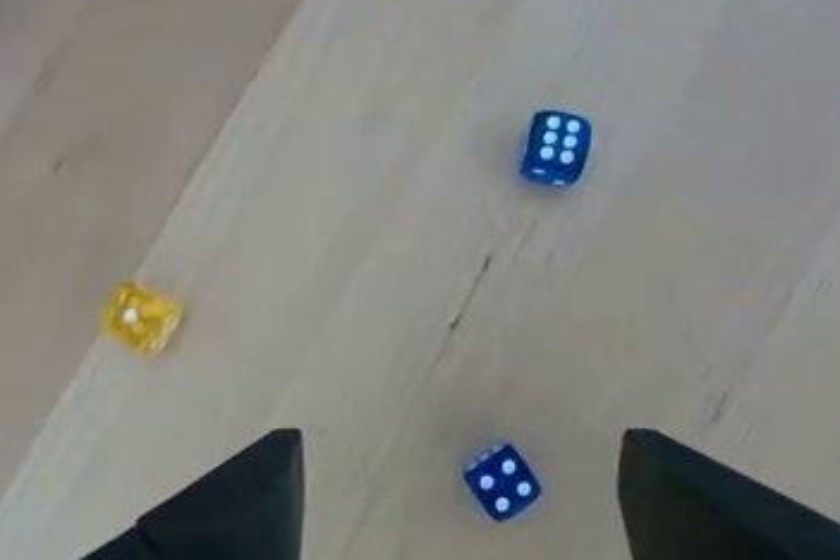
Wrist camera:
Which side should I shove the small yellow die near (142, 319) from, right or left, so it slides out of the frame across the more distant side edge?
left
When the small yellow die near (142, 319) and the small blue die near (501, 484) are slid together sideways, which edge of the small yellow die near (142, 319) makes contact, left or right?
right
